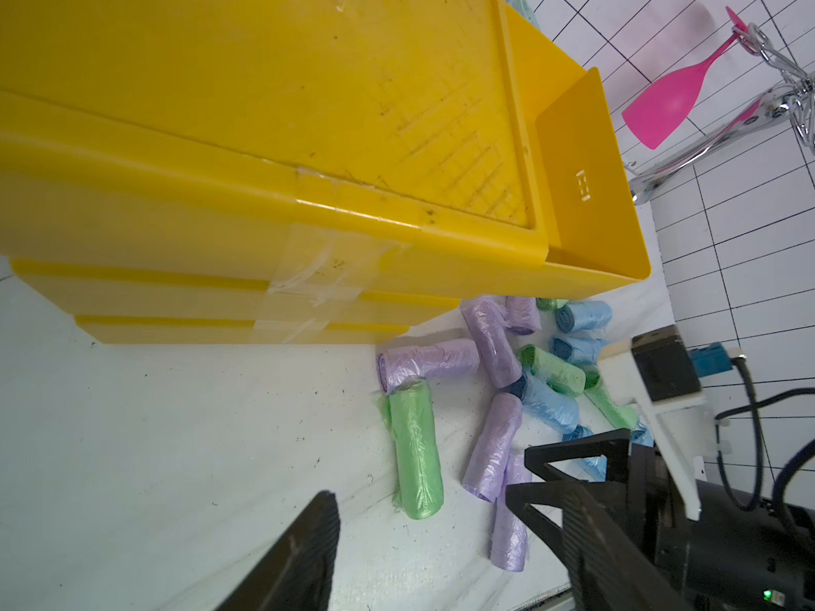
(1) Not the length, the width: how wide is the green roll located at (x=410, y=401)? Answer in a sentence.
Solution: Width-wise, the green roll located at (x=410, y=401) comes in at 3.8 centimeters.
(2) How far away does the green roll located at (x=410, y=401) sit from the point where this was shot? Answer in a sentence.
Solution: The green roll located at (x=410, y=401) has a depth from the camera of 32.0 centimeters.
